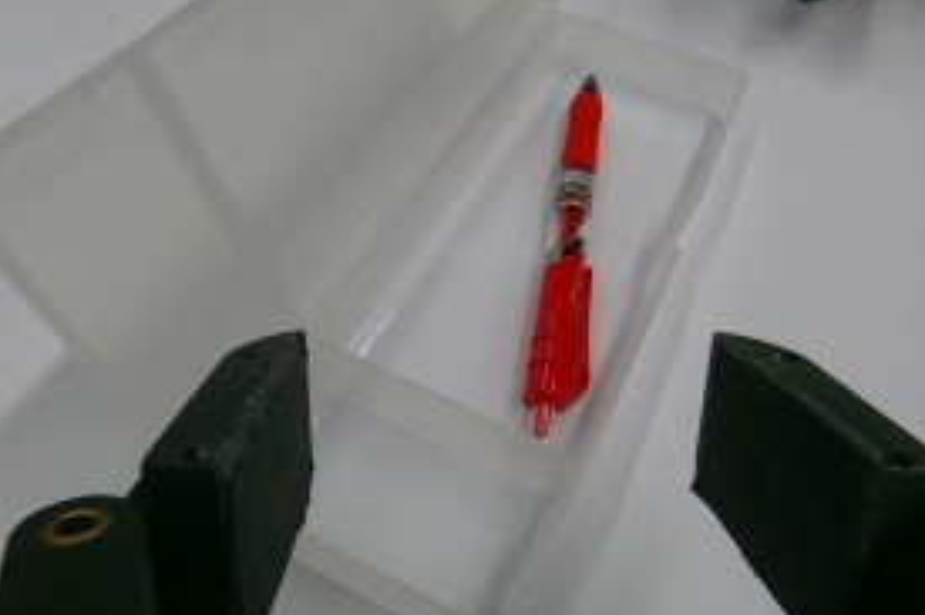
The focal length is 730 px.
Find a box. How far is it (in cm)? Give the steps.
Position in the image: (284, 176)
Edges: (133, 48), (620, 385)
Size in pixels = √((620 - 133)² + (385 - 48)²) = 592 px
Physical size ≈ 13.9 cm
Depth = focal length · physical size / size in pixels = 730 · 13.9 / 592 = 17.1 cm
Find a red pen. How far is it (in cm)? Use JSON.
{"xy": [560, 378], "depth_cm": 18.6}
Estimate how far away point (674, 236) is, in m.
0.228
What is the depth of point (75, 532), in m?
0.068
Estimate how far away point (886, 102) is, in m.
0.282
